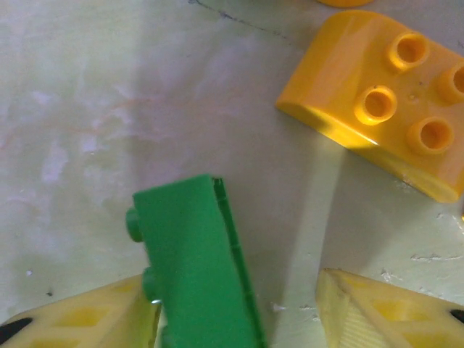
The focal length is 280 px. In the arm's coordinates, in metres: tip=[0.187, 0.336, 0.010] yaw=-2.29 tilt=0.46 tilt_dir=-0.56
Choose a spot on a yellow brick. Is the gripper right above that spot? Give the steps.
Yellow brick: at (380, 101)
Where the gripper would land: (239, 285)
Gap right in the picture ≈ 0.040 m
Gap up in the picture ≈ 0.055 m
Picture right, in the arm's axes = (cos(yaw), sin(yaw)) = (cos(-2.29), sin(-2.29)) = (-0.659, -0.752)
Picture up, in the arm's axes = (-sin(yaw), cos(yaw)) = (0.752, -0.659)
Move = gap right × picture right + gap up × picture up = 0.040 × (-0.659, -0.752) + 0.055 × (0.752, -0.659) = (0.015, -0.066) m
Goal = tip + move = (0.187, 0.336) + (0.015, -0.066) = (0.202, 0.270) m
Distance to move = √(0.015² + (-0.066)²) = 0.068 m
Lined up (within 0.02 m)? 0.068 ≥ 0.02, so no
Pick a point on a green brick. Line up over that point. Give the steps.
Green brick: at (192, 254)
Where the gripper would land: (239, 285)
Gap right in the picture ≈ -0.009 m
Gap up in the picture ≈ 0.018 m
Picture right, in the arm's axes = (cos(yaw), sin(yaw)) = (cos(-2.29), sin(-2.29)) = (-0.659, -0.752)
Picture up, in the arm's axes = (-sin(yaw), cos(yaw)) = (0.752, -0.659)
Move = gap right × picture right + gap up × picture up = -0.009 × (-0.659, -0.752) + 0.018 × (0.752, -0.659) = (0.019, -0.005) m
Goal = tip + move = (0.187, 0.336) + (0.019, -0.005) = (0.206, 0.331) m
Distance to move = √(0.019² + (-0.005)²) = 0.01965 m
Lined up to begin with (within 0.02 m)? 0.01965 < 0.02, so yes
